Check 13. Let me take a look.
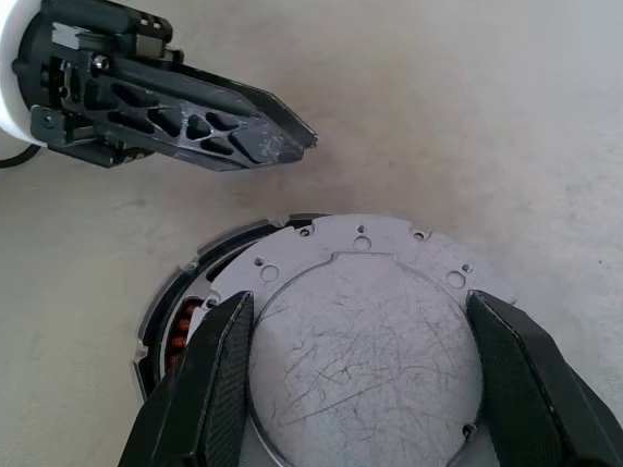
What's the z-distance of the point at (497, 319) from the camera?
3.5 inches
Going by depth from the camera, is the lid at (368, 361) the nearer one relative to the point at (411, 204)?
yes
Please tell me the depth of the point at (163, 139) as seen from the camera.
5.5 inches
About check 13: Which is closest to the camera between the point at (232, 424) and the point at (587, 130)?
the point at (232, 424)
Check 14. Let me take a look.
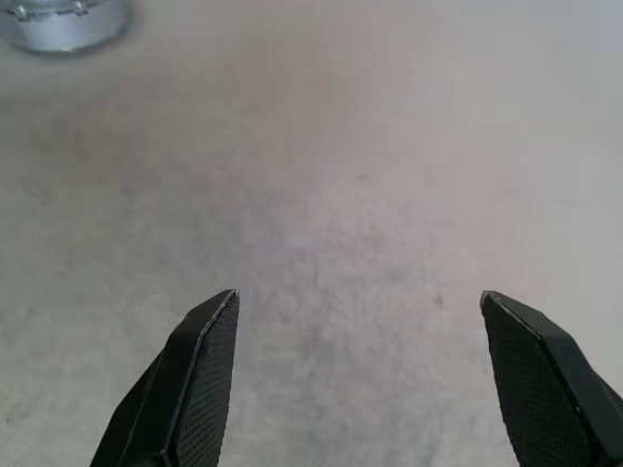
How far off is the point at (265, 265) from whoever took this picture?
8.0 inches
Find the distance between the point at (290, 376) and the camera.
6.6 inches
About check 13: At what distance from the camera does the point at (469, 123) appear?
7.7 inches
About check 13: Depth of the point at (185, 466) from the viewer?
2.4 inches
